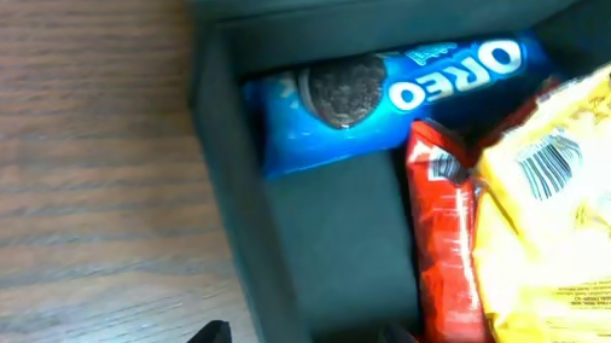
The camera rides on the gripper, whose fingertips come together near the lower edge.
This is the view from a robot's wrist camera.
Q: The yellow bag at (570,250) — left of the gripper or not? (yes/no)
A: no
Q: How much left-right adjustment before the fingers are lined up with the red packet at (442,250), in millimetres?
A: 63 millimetres to the right
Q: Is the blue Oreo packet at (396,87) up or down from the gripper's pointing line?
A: up
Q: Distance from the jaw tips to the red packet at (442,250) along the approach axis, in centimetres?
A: 8 centimetres
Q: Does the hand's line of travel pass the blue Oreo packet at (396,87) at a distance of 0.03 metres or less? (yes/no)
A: no
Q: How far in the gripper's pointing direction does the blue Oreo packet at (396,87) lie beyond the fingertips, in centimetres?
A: 10 centimetres
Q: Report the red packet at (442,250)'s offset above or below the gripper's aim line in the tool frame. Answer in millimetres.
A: 23 millimetres down
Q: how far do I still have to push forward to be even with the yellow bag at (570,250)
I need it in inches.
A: 2 inches
